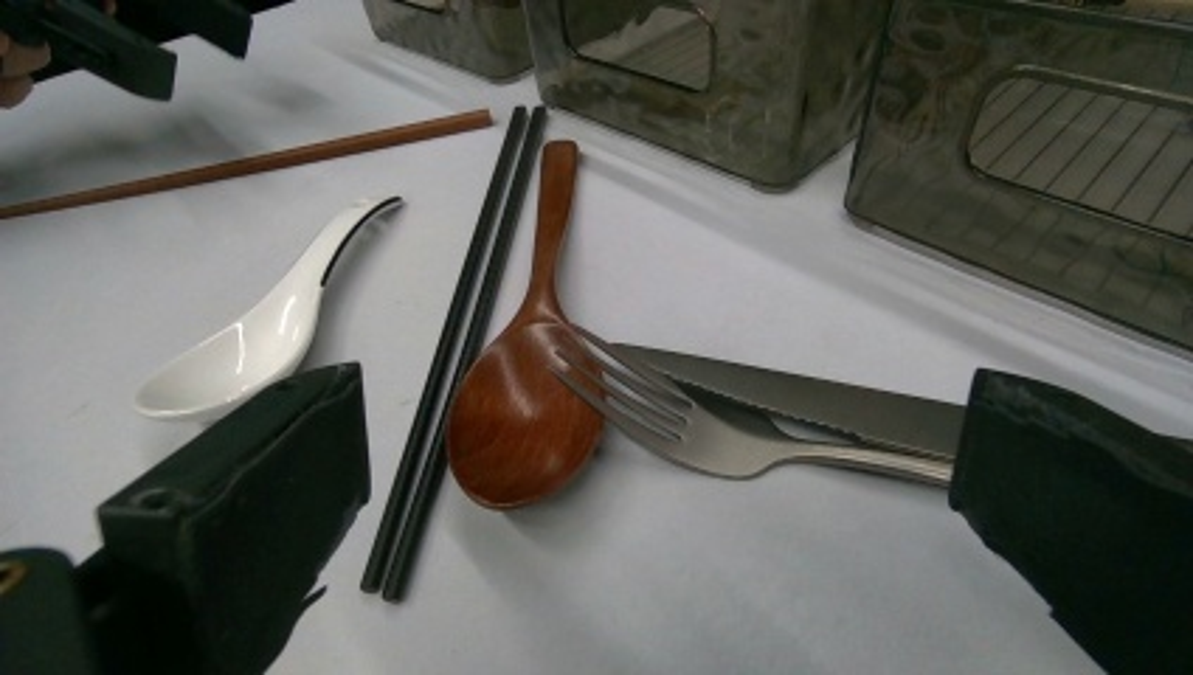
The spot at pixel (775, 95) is 38 millimetres above the table.
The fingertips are 54 millimetres off the table.
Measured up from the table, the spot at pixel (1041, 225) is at 23 millimetres.
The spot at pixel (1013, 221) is 22 millimetres above the table.
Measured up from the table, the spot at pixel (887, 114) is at 43 millimetres.
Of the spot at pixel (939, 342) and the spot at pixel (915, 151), the spot at pixel (939, 342) is lower.
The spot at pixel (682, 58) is 43 millimetres above the table.
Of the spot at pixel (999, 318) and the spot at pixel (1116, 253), the spot at pixel (999, 318) is lower.
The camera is 140 millimetres above the table.
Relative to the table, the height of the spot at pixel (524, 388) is 16 millimetres.
